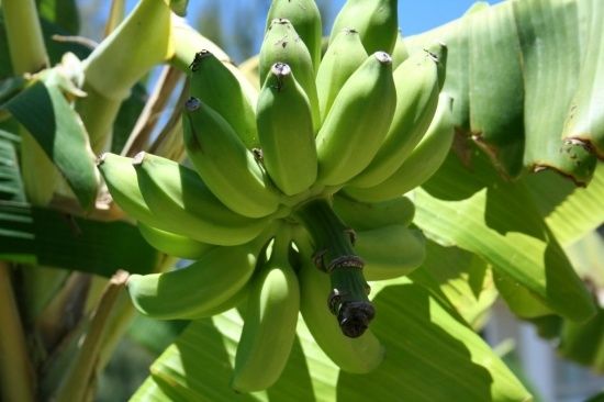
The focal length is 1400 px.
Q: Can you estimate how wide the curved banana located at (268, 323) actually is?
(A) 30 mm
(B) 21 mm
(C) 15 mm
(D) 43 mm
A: (D)
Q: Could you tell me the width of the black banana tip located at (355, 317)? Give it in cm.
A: 2.8 cm.
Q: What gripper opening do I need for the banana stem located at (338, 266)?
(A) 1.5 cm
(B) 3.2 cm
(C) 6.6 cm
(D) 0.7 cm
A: (B)
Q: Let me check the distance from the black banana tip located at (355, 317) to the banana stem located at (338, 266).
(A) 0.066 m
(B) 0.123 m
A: (A)
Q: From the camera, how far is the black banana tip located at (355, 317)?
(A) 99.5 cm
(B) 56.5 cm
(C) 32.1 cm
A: (A)
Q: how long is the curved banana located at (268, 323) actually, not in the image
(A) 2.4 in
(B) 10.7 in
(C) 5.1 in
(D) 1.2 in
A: (C)
